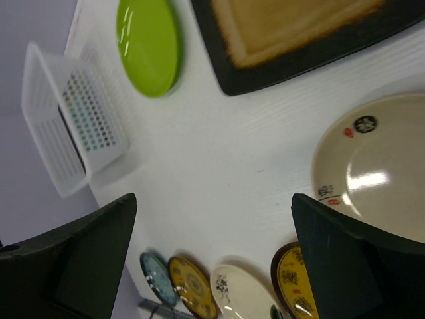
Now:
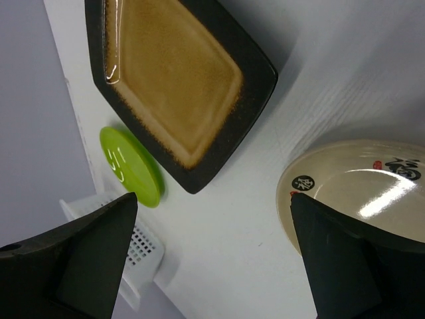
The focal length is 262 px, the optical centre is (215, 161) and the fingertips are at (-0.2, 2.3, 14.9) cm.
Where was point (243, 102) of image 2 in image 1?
[379, 17]
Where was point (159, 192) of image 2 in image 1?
[172, 81]
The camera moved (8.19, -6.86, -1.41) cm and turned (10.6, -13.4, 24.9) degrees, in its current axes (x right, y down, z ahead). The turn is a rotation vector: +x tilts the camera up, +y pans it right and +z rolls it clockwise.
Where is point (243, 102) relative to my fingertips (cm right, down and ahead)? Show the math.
In image 1: (379, 17)
Lens distortion: small
Corrected for the turn = (379, 17) rotated by (-10.6, 13.4, -24.9) degrees = (377, -11)
Disparity in x = 377 - 243 = 134 px
Pixels from centre = 377 - 215 = 162 px
Depth = (focal length × move right - pixels from centre × move ahead) / disparity = (262 × 8.19 - 162 × (-1.41)) / 134 = (2145.78 - (-228.42)) / 134 = 2374.2 / 134 = 17.7 cm
Right of the camera = (x - centre x) × depth / focal length = (243 - 215) × 17.7 / 262 = 1.9 cm
Down from the camera = (y - centre y) × depth / focal length = (102 - 161) × 17.7 / 262 = -4.0 cm
Offset = (right, down, depth) - fingertips = (1.9, -4.0, 17.7) - (-0.2, 2.3, 14.9) = (2.1, -6.3, 2.8) cm
Between the fingers? no
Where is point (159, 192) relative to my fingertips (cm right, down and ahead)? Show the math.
In image 1: (172, 81)
Lens distortion: small
Corrected for the turn = (172, 81) rotated by (-10.6, 13.4, -24.9) degrees = (214, 143)
Disparity in x = 214 - 159 = 55 px
Pixels from centre = 214 - 215 = -1 px
Depth = (focal length × move right - pixels from centre × move ahead) / disparity = (262 × 8.19 - (-1) × (-1.41)) / 55 = (2145.78 - 1.41) / 55 = 2144.37 / 55 = 39.0 cm
Right of the camera ≈ -8.5 cm
Down from the camera ≈ 4.7 cm
Offset = (right, down, depth) - fingertips = (-8.5, 4.7, 39.0) - (-0.2, 2.3, 14.9) = (-8.3, 2.4, 24.1) cm
Between the fingers? no
